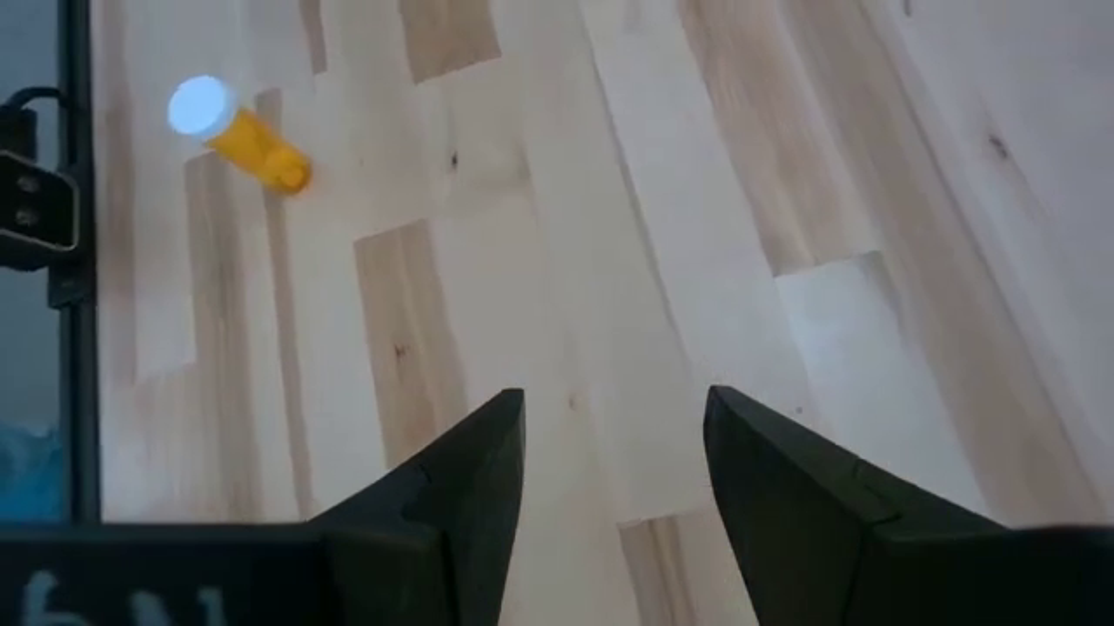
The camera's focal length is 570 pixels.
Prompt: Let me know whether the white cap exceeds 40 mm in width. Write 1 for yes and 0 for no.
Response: 0

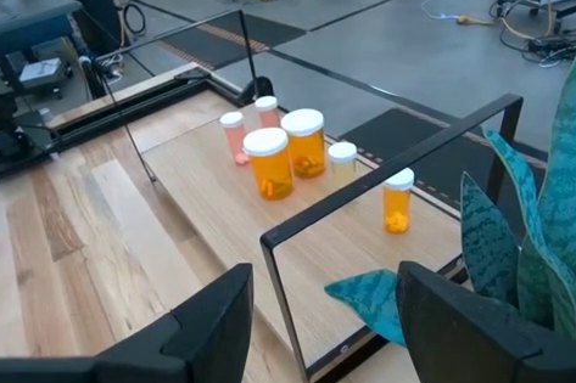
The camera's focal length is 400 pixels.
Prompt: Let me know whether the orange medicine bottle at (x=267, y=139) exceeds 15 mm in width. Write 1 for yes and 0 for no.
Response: 1

